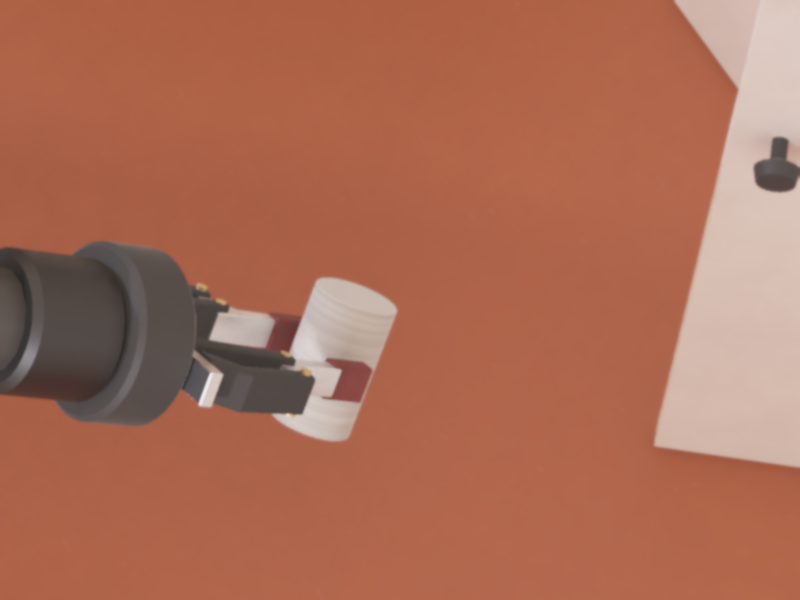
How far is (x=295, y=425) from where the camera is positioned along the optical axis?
126.7 centimetres

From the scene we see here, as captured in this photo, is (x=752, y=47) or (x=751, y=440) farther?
(x=751, y=440)

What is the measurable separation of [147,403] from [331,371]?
9.0cm

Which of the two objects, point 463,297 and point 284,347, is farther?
point 463,297

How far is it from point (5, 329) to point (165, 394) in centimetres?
7.3

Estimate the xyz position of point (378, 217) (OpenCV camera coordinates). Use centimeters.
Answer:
(-1.6, -6.2, 234.1)

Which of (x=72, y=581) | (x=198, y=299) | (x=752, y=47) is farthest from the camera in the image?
(x=72, y=581)

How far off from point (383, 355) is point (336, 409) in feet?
3.38

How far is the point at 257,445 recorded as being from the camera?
7.437 ft

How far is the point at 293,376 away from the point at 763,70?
1.947 feet

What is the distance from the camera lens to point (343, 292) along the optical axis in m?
1.27

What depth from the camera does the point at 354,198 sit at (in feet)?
7.70

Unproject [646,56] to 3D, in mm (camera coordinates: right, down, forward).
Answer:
(191, -188, 2399)

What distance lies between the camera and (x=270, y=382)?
3.931 ft

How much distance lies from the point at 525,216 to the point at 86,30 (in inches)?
14.67

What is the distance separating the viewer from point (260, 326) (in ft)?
4.17

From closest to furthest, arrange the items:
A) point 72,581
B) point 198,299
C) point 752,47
point 198,299, point 752,47, point 72,581

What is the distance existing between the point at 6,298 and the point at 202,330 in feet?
0.42

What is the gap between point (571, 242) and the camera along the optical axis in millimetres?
2335

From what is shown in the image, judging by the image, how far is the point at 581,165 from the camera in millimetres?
2361

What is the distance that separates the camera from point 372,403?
7.484ft

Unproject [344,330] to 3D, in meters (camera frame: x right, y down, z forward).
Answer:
(-0.022, 0.012, 1.254)

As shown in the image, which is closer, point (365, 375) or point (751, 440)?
point (365, 375)
